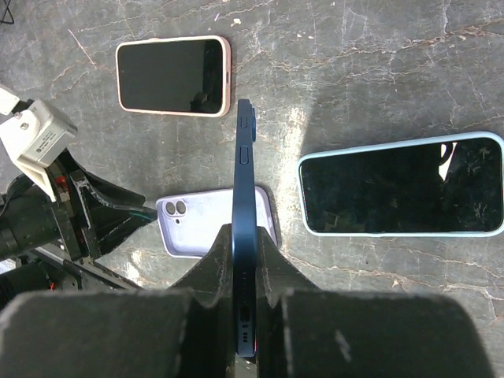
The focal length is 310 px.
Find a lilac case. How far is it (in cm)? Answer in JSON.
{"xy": [190, 232], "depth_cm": 37.2}
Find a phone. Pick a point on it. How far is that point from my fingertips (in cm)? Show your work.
Where the fingertips would meet: pixel (246, 232), depth ≈ 14.9 cm
Phone: pixel (177, 76), depth ≈ 31.8 cm
Ahead = object depth - fingertip depth = 31.8 - 14.9 = 16.9 cm
Right of the fingertips ≈ -7.4 cm
Down from the fingertips ≈ -13.8 cm
Straight-line distance = √(ahead² + right² + down²) = √(16.9² + (-7.4)² + (-13.8)²) = 23.0 cm
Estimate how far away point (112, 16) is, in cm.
35.7
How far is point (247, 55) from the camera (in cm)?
28.8
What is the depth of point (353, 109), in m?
0.255
